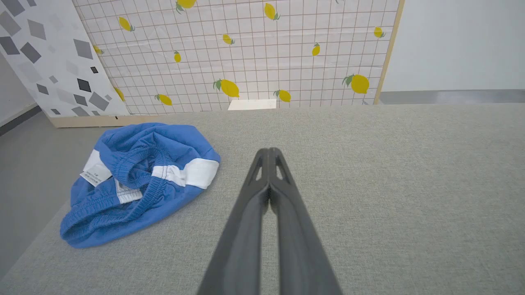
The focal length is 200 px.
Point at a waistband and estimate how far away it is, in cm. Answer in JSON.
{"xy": [135, 164], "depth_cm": 25.0}
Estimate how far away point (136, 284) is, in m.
0.19
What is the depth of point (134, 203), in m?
0.24
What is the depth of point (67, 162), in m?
0.93
